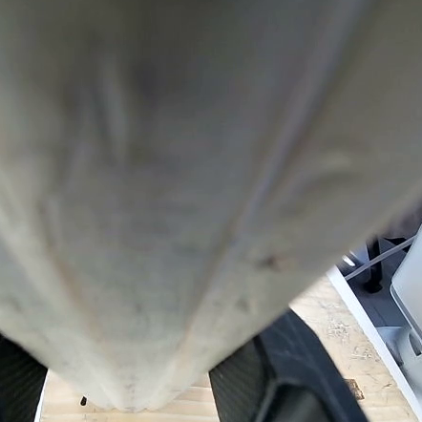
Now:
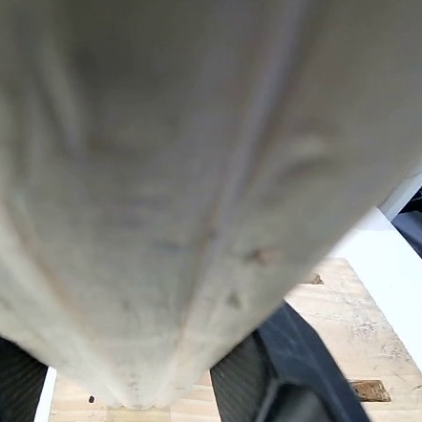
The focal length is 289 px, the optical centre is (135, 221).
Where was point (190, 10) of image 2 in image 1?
out of view
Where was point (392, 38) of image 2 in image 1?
out of view
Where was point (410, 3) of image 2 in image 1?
out of view
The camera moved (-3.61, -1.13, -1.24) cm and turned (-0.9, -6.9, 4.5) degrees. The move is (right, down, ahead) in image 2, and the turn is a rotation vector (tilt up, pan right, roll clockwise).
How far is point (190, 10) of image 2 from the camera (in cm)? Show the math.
Match in image 1: out of view, so can't triangulate
Depth by eye ≈ 3.3 cm
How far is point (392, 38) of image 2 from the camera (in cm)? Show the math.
Match in image 1: out of view, so can't triangulate
Depth by eye ≈ 3.7 cm
